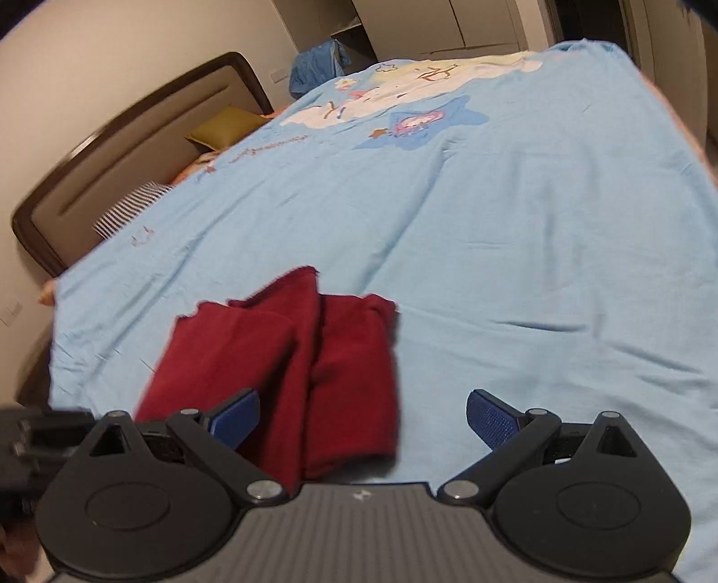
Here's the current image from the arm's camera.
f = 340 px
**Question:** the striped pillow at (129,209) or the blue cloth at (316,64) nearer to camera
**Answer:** The striped pillow.

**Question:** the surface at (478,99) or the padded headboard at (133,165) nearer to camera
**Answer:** The surface at (478,99).

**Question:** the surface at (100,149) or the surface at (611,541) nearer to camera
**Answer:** The surface at (611,541).

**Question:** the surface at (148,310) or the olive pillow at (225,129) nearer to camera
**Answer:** The surface at (148,310).

